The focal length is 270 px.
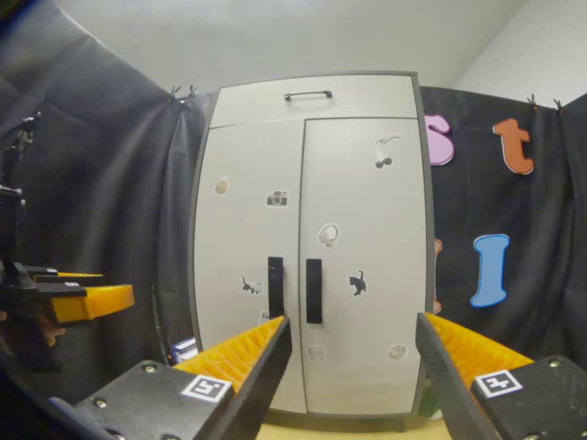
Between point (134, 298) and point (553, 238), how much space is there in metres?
1.587

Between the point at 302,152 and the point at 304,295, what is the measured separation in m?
0.345

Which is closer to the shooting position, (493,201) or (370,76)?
(370,76)

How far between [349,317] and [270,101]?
61.0 cm

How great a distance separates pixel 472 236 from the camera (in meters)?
0.783

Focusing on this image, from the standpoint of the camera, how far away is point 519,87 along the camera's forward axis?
1078 mm

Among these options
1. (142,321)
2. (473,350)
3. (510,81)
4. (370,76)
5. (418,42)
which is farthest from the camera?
(418,42)

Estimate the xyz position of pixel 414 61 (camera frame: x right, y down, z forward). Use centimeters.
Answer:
(111.9, -182.2, 198.1)

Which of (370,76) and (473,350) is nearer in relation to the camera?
(473,350)

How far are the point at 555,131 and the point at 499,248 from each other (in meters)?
0.746

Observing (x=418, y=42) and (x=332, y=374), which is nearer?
(x=332, y=374)

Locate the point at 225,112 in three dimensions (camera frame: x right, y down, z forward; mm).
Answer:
(-200, -327, 650)

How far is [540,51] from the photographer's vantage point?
0.750 meters

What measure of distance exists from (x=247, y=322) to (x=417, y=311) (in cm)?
35.3

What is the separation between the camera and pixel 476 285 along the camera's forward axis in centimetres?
76.0

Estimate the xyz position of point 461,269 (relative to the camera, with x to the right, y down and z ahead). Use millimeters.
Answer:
(590, 213, 782)

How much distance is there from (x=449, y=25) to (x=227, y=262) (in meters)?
2.541

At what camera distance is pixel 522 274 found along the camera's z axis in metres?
0.704

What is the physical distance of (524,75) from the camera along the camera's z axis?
99.4 centimetres

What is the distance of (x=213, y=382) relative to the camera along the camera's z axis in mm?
74

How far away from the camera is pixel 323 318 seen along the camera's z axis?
48.5 centimetres

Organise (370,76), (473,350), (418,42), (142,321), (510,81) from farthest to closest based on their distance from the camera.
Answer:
(418,42) → (510,81) → (142,321) → (370,76) → (473,350)

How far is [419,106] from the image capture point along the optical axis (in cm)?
52.7
